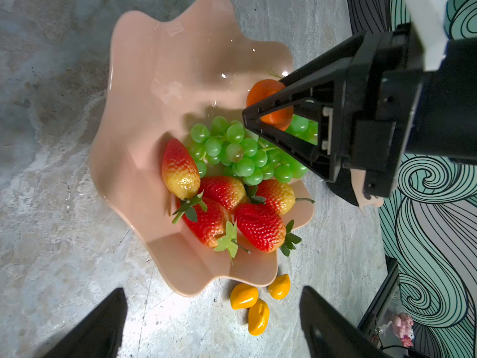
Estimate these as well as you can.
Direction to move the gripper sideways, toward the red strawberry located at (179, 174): left.
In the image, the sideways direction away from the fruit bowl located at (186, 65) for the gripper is right.
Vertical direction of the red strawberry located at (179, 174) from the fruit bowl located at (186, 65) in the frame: down
